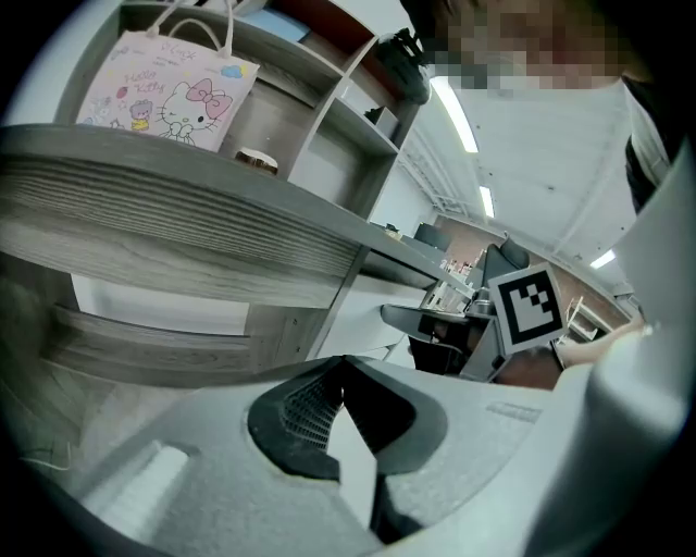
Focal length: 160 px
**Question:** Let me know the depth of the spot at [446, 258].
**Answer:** 2142 mm from the camera.

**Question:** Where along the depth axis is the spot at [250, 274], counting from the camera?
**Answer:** The camera is 103 mm from the spot at [250, 274].

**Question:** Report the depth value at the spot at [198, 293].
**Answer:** Close to 87 mm.

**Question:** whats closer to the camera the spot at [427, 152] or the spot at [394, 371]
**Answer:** Should be the spot at [394, 371].

